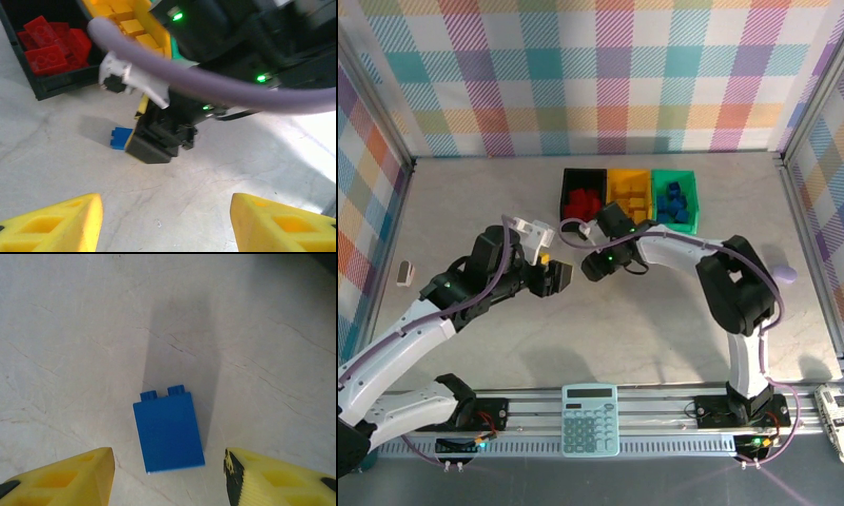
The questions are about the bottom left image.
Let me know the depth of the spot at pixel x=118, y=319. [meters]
0.128 metres
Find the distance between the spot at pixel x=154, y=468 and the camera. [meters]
0.108 metres
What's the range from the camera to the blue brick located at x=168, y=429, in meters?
0.107 metres
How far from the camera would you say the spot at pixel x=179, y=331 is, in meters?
0.122 metres
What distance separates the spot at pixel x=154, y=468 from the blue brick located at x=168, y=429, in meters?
0.022 metres
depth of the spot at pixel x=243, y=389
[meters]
0.116 metres
